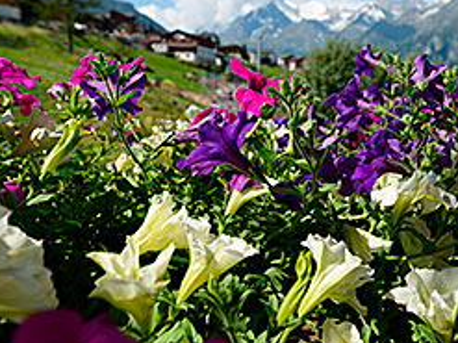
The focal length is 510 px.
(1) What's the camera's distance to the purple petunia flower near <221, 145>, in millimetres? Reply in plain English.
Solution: Looking through the camera, the purple petunia flower near <221, 145> is about 392 mm away.
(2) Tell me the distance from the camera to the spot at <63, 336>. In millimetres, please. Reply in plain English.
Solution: The photo places the spot at <63, 336> at a depth of 175 mm.
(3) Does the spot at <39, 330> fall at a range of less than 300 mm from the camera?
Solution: yes
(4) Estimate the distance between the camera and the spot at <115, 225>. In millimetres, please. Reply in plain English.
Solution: The photo places the spot at <115, 225> at a depth of 448 mm.
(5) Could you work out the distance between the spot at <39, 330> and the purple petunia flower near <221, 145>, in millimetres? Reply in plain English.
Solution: distance from the spot at <39, 330> to the purple petunia flower near <221, 145> is roughly 232 mm
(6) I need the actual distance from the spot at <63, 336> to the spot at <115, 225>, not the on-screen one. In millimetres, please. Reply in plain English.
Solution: The segment joining the spot at <63, 336> and the spot at <115, 225> has a length of 283 mm.
